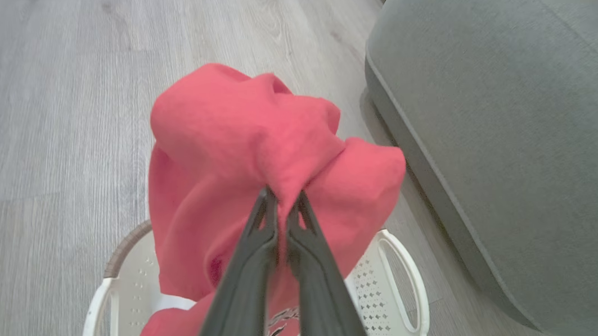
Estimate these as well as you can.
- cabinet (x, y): can't see any cabinet
- pixel 520,150 distance to camera: 31.2 centimeters
- the red garment at pixel 246,153 distance to camera: 9.8 centimeters
